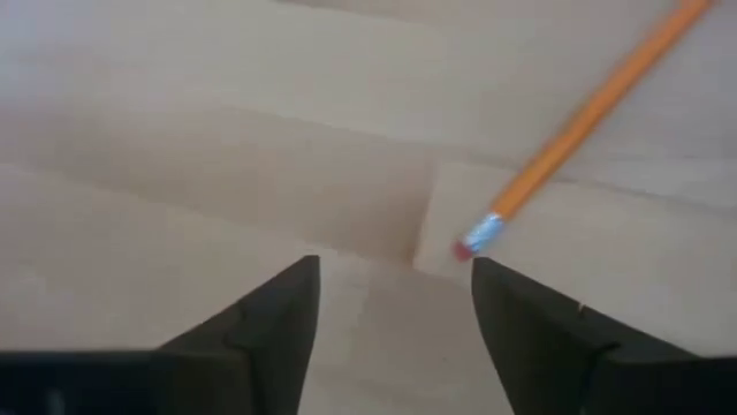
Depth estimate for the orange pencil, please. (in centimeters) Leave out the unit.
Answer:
13.6
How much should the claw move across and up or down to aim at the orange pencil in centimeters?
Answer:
5.9 right, then 2.8 up
